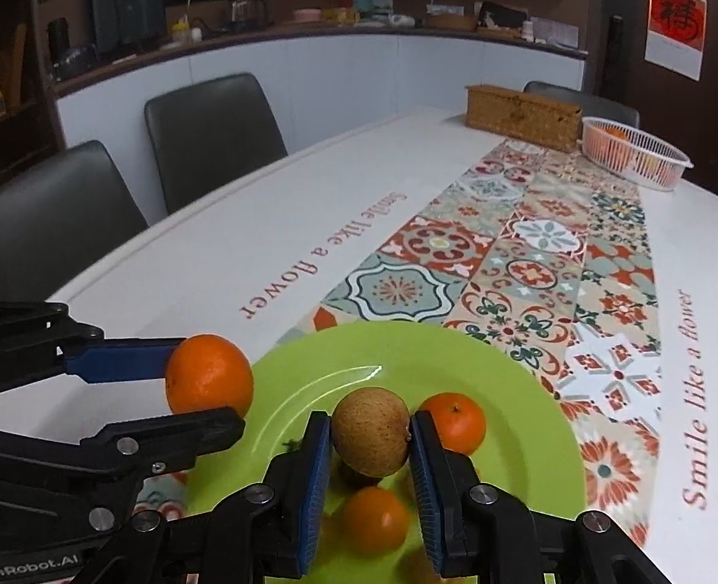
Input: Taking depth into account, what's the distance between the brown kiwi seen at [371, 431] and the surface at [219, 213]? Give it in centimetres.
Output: Roughly 43.6 cm.
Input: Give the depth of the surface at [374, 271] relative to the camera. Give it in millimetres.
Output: It's about 355 mm away.
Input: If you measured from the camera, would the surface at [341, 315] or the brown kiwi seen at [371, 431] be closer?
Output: Looks like the brown kiwi seen at [371, 431].
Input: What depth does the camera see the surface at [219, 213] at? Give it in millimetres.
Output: I'd estimate 474 mm.
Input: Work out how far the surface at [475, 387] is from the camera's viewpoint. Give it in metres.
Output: Close to 0.228 m.
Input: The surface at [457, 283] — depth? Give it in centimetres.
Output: The surface at [457, 283] sits about 33.7 cm away.
